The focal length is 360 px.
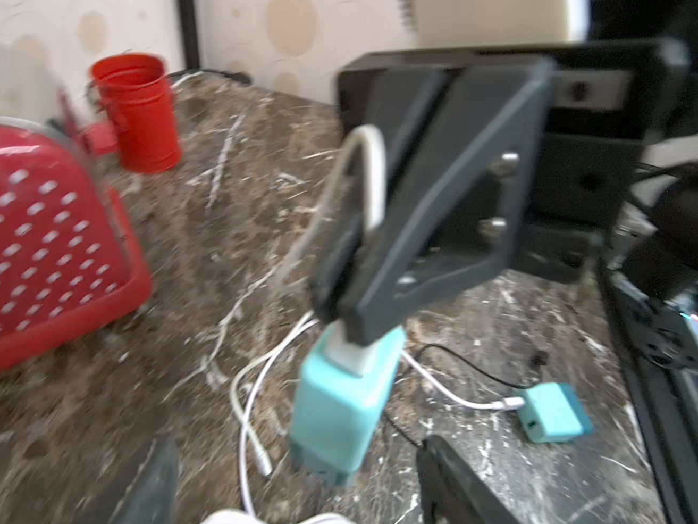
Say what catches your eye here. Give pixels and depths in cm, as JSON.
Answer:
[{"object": "teal charger", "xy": [335, 417], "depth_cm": 10.8}]

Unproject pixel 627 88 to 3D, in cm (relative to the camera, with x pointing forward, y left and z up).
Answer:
(11.3, -7.7, 4.6)

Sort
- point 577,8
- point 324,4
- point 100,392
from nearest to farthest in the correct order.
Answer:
point 577,8
point 100,392
point 324,4

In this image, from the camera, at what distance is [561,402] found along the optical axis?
1.126 ft

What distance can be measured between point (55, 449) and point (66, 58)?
512 mm

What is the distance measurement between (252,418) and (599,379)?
34.4 cm

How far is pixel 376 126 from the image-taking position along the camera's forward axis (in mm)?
108

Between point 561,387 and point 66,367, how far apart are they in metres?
0.44

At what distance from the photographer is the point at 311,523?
256 millimetres

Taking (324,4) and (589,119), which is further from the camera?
(324,4)

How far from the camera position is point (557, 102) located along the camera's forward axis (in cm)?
12.2

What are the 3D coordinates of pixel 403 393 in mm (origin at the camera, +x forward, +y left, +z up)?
(345, -47, -113)

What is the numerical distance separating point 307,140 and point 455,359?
38.2cm

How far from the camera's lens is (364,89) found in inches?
5.14

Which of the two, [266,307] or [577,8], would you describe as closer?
[577,8]

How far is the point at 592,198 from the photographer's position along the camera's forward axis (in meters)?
0.13

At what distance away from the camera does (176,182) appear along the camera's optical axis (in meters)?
0.46

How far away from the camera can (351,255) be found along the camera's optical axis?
9.2cm
